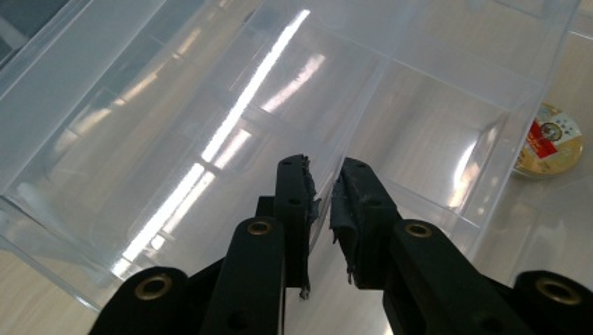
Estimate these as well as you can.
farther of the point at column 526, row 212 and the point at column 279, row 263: the point at column 526, row 212
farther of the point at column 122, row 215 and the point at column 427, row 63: the point at column 427, row 63
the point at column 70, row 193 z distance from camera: 309 mm
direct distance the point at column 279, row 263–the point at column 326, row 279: 226 mm
